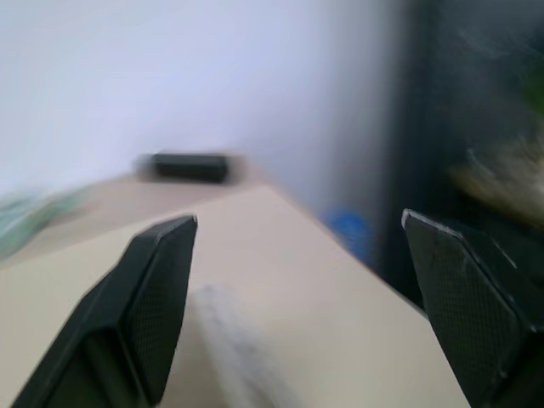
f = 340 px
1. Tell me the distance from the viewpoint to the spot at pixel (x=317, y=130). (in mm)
842 mm
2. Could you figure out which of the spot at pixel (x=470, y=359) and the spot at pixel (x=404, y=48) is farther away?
The spot at pixel (x=404, y=48)
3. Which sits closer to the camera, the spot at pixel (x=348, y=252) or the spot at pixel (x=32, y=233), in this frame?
The spot at pixel (x=348, y=252)
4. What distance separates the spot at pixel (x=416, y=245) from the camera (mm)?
93 mm
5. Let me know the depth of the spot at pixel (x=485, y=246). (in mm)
69 mm
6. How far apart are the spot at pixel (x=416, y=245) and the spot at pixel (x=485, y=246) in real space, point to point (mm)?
24 mm
